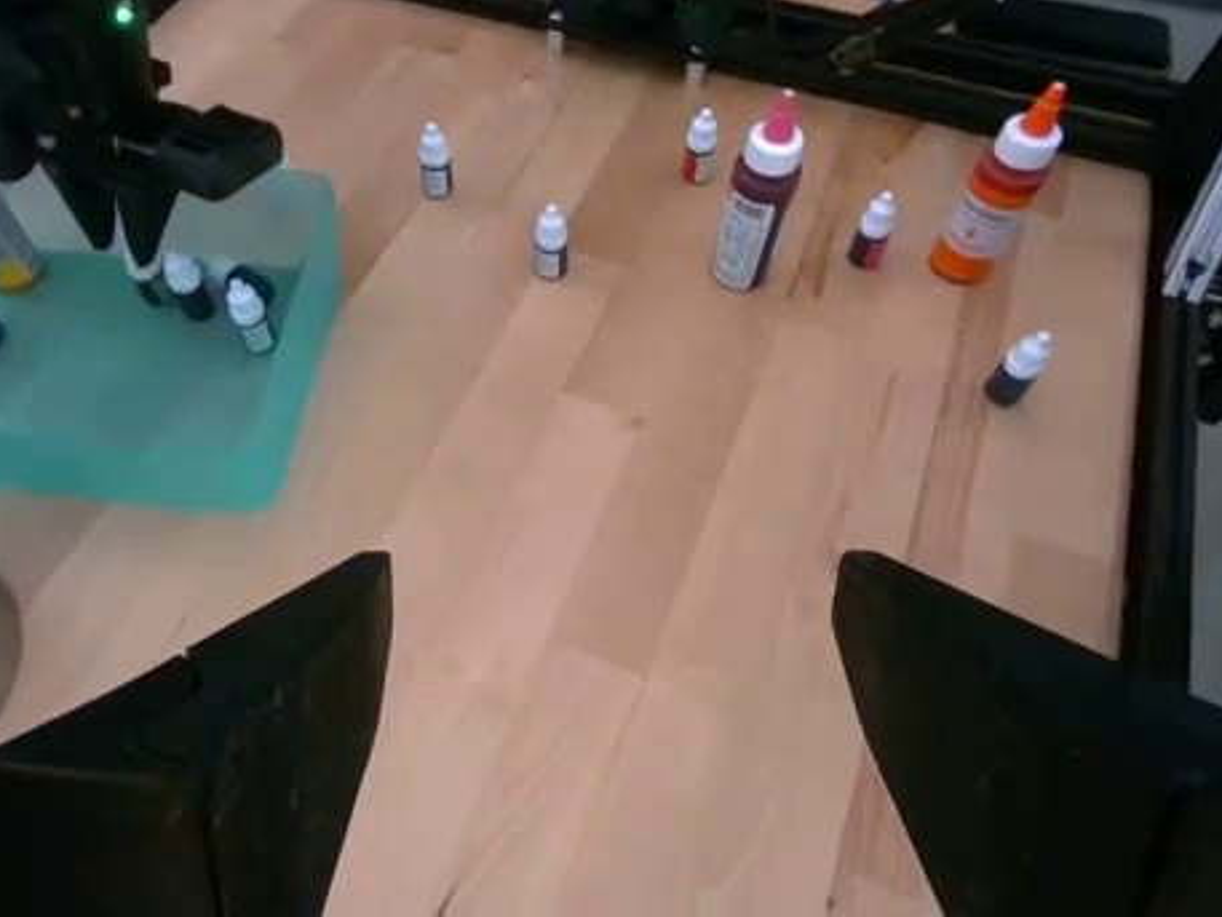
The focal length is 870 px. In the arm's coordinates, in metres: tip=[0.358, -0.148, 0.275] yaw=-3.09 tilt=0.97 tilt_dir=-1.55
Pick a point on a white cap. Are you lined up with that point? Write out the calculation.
White cap: at (552, 223)
Spot straight below the gripper: (510, 909)
Error right in the picture ≈ 0.019 m
Error up in the picture ≈ 0.338 m
Picture right, in the arm's axes = (cos(yaw), sin(yaw)) = (cos(-3.09), sin(-3.09)) = (-0.999, -0.052)
Picture up, in the arm's axes = (-sin(yaw), cos(yaw)) = (0.052, -0.999)
Move = error right * picture right + error up * picture up = 0.019 * (-0.999, -0.052) + 0.338 * (0.052, -0.999) = (-0.001, -0.339) m
Target = tip + move = (0.358, -0.148) + (-0.001, -0.339) = (0.357, -0.487) m
Length of the move = sqrt((-0.001)^2 + (-0.339)^2) = 0.339 m
Lined up (within 0.02 m)? 0.339 >= 0.02, so no
